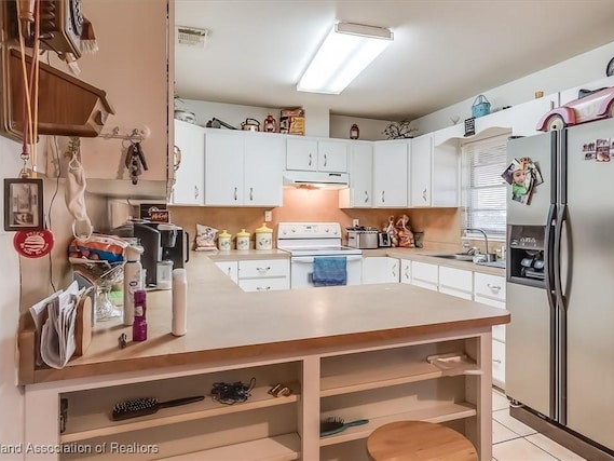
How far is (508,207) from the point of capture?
2.55 m

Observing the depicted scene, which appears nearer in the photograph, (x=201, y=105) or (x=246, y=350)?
(x=246, y=350)

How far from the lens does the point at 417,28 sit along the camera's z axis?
244cm

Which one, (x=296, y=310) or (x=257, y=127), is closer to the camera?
(x=296, y=310)

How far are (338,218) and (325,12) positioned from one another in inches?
104

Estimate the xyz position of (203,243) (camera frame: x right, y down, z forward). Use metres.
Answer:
(-1.07, 0.13, 3.93)

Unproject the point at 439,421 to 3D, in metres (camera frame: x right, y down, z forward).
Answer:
(0.49, 0.70, 1.39)

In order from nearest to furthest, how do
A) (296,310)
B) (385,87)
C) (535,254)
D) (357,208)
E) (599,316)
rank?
(296,310)
(599,316)
(535,254)
(385,87)
(357,208)

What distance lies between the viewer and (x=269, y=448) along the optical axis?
1.18 m

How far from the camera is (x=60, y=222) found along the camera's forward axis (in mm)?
1207

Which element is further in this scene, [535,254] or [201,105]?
[201,105]

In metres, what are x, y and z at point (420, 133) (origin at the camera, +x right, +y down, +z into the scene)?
(1.36, -1.17, 4.56)

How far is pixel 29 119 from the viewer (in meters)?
0.73

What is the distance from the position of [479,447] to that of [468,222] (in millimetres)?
2949

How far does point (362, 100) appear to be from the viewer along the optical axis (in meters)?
3.94

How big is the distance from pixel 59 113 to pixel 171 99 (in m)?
0.46

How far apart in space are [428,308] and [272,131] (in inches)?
122

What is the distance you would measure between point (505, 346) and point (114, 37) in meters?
2.85

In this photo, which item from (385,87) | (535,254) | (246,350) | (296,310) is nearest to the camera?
(246,350)

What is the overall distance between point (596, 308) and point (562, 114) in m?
1.16

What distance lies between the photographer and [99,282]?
1.30 m

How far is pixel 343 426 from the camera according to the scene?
1.31m

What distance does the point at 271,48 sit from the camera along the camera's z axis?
273cm
